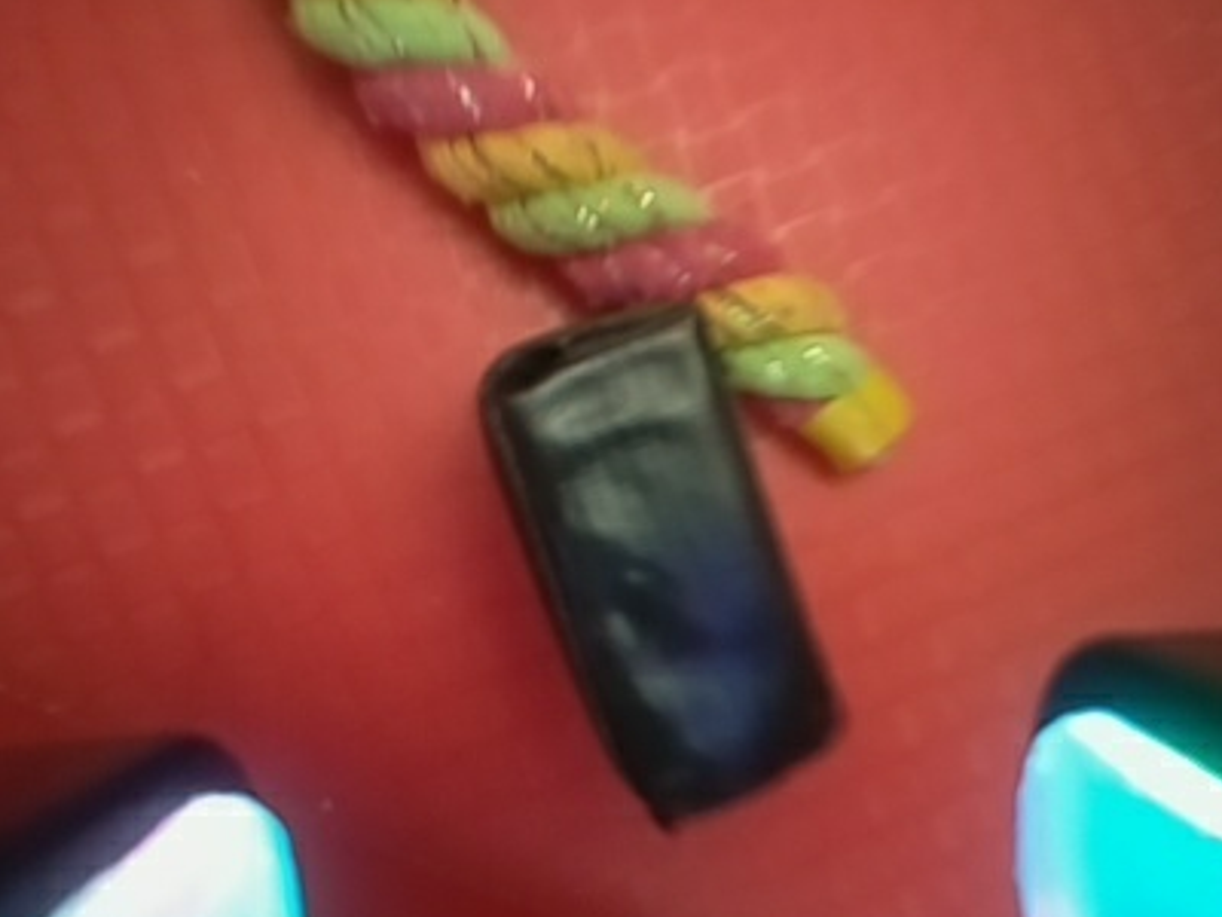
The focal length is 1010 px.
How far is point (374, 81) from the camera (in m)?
0.116
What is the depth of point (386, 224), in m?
0.129
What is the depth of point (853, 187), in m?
0.139
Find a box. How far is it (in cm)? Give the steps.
Pixel: (652, 563)
Opposite edges: (547, 603), (771, 522)
Size in pixels = √((771 - 547)² + (603 - 522)²) = 238 px
Physical size ≈ 2.4 cm
Depth = focal length · physical size / size in pixels = 1010 · 2.4 / 238 = 10.2 cm
